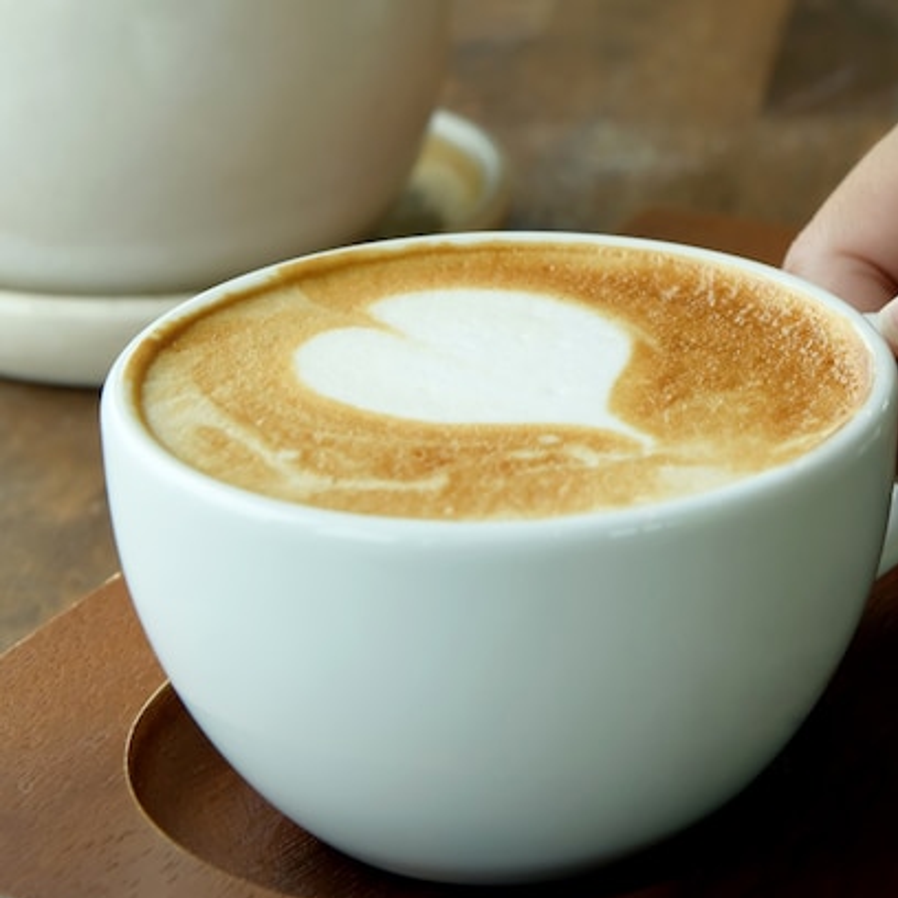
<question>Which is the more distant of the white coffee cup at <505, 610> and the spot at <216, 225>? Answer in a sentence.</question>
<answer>Between the white coffee cup at <505, 610> and the spot at <216, 225>, the more distant from the lens is the spot at <216, 225>.</answer>
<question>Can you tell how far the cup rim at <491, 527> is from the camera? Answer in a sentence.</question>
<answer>The camera is separated from the cup rim at <491, 527> by 32.2 centimetres.</answer>
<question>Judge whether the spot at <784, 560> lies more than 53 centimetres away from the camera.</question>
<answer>No</answer>
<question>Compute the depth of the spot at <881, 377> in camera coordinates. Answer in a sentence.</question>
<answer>From the viewpoint of this photo, the spot at <881, 377> is 36.2 centimetres away.</answer>
